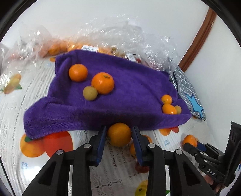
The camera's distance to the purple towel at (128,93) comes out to 0.206 m.
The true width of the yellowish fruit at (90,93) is 0.025 m.
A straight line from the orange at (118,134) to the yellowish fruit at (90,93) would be 0.079 m long.
